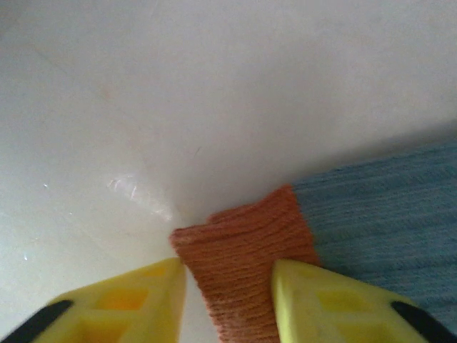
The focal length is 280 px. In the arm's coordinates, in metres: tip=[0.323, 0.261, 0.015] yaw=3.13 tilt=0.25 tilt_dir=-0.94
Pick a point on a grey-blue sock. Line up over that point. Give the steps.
Grey-blue sock: pixel (385, 207)
Where the gripper would land: (231, 271)
Offset right in the picture ~ 0.045 m
Offset up in the picture ~ 0.026 m
Picture right, in the arm's axes = (cos(yaw), sin(yaw)) = (cos(3.13), sin(3.13)) = (-1.000, 0.012)
Picture up, in the arm's axes = (-sin(yaw), cos(yaw)) = (-0.012, -1.000)
Move = offset right * picture right + offset up * picture up = 0.045 * (-1.000, 0.012) + 0.026 * (-0.012, -1.000) = (-0.045, -0.025) m
Goal = tip + move = (0.323, 0.261) + (-0.045, -0.025) = (0.278, 0.236) m
Length of the move = sqrt((-0.045)**2 + (-0.025)**2) = 0.051 m
Lined up already (within 0.02 m)? 0.051 >= 0.02, so no
